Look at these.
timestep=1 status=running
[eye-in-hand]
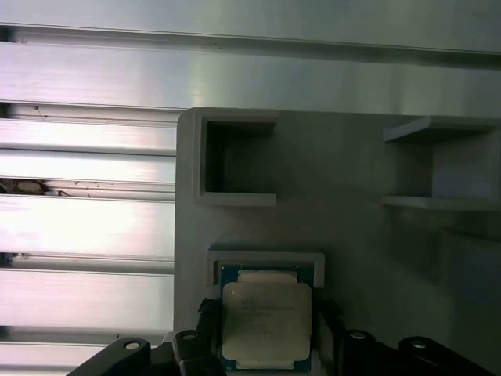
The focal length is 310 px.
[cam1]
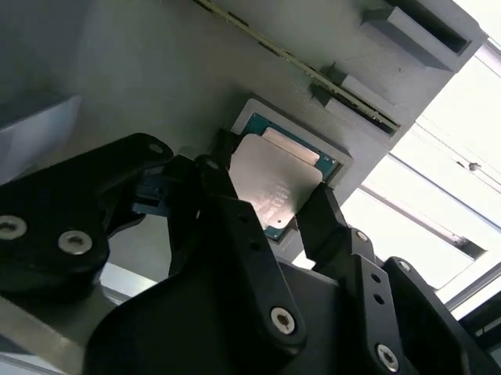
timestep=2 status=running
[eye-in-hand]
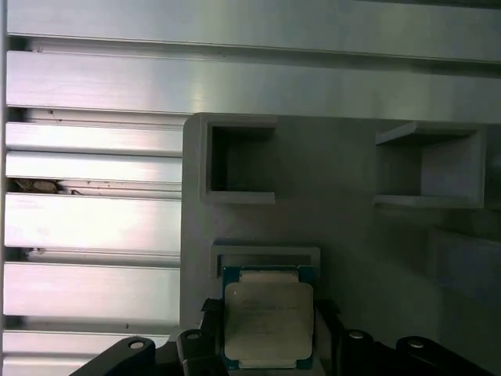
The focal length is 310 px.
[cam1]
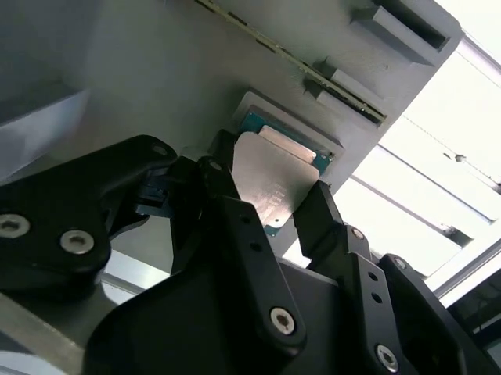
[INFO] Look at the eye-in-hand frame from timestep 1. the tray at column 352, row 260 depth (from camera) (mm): 162
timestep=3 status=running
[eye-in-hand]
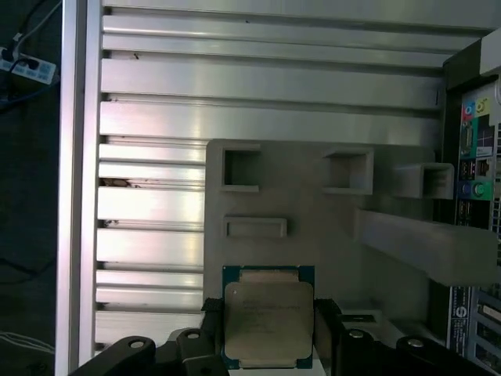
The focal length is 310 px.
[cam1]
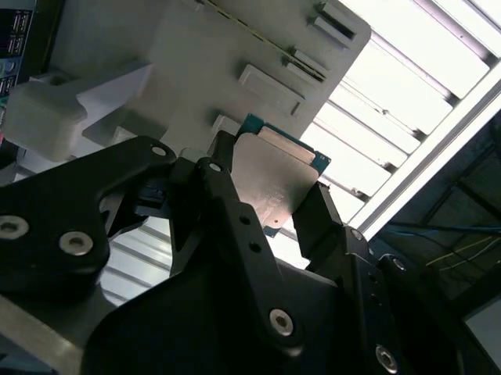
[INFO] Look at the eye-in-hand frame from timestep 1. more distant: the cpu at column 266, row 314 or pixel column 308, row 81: pixel column 308, row 81
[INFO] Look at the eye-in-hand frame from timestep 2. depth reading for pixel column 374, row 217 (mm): 174
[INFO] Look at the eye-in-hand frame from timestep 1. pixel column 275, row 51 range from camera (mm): 165
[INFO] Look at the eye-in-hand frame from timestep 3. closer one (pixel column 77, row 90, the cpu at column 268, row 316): cpu at column 268, row 316
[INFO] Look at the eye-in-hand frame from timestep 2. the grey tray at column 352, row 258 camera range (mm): 175
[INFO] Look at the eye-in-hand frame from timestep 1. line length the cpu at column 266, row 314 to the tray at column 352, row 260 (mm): 55
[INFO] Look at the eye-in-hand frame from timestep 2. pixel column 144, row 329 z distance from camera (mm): 179
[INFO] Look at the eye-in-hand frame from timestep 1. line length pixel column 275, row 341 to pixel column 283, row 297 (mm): 21
